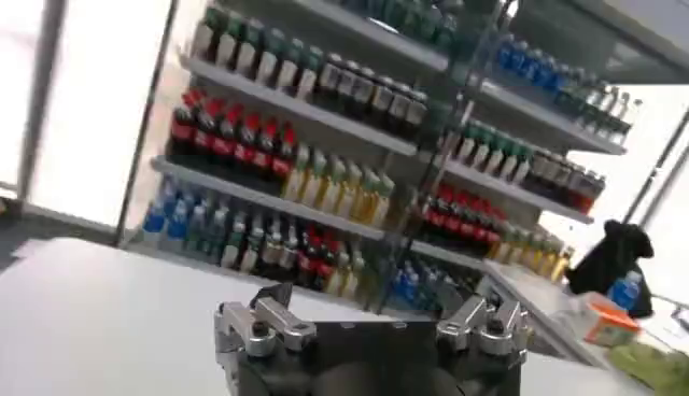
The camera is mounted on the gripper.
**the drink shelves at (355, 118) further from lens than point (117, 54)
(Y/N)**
N

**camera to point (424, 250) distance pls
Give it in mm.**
approx. 1494 mm

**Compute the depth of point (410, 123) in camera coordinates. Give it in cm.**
approx. 138.8 cm

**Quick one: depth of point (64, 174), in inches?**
approx. 68.5 in

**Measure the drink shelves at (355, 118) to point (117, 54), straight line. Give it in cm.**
approx. 118.8 cm

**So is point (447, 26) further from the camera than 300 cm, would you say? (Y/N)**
N

